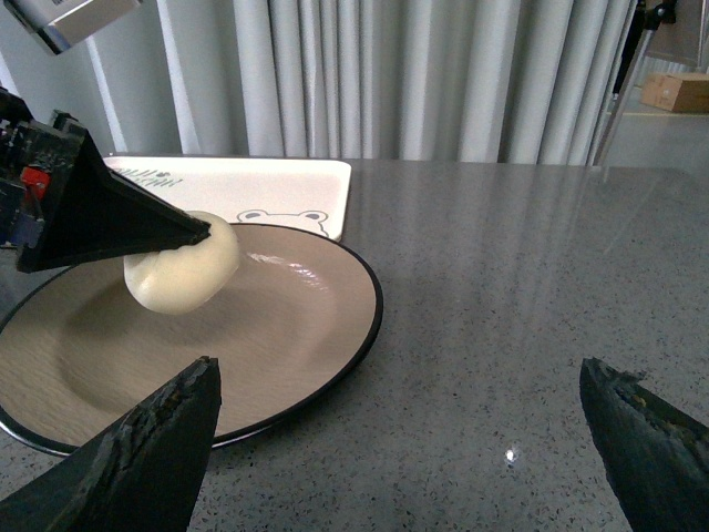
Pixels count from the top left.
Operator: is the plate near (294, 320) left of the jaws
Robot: yes
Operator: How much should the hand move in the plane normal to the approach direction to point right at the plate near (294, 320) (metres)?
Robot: left 0.05 m / down 0.11 m
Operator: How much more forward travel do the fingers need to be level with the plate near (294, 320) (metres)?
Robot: approx. 0.17 m
